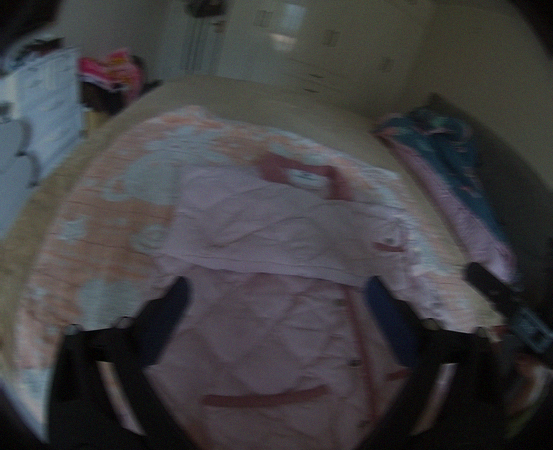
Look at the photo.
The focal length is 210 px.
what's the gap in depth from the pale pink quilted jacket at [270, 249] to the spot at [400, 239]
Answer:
around 96mm
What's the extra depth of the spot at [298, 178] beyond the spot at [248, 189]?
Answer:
around 163mm
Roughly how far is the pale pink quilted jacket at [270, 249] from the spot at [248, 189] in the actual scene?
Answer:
around 117mm
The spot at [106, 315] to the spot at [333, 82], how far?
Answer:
around 2864mm
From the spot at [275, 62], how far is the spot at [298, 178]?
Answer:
around 2285mm
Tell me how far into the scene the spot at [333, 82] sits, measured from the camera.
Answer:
around 2183mm
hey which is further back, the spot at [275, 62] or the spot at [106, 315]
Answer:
the spot at [275, 62]
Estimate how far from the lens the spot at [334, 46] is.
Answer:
around 1825mm
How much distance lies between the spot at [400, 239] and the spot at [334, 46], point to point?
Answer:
around 2575mm
